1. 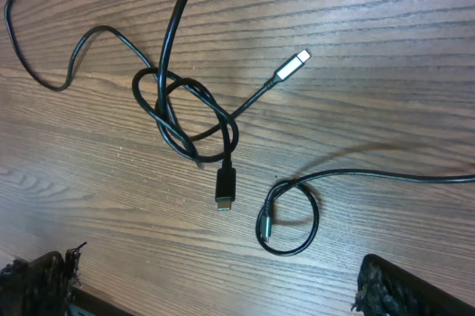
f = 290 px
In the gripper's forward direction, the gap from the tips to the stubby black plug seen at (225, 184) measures 0.085m.
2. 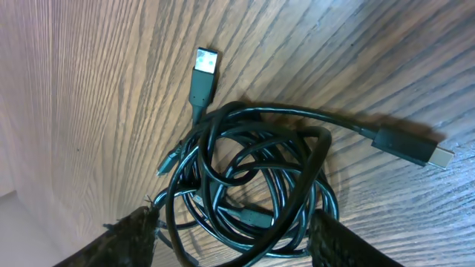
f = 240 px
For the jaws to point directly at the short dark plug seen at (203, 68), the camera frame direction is up.
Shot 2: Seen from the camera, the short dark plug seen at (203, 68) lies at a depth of 0.146m.
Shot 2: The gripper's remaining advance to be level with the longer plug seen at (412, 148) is 0.021m.
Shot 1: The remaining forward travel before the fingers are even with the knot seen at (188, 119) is 0.213m.
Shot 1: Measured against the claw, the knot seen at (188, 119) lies left.
